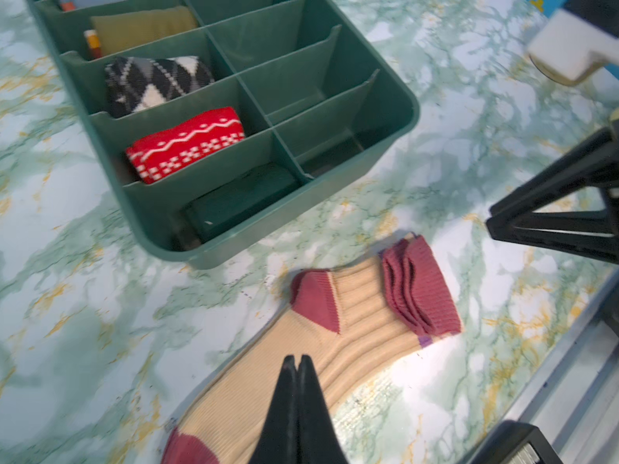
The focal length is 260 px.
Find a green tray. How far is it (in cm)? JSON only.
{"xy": [359, 113], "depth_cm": 28.3}
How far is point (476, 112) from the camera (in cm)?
35.1
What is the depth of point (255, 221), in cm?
16.7
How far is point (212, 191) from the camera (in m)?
0.23
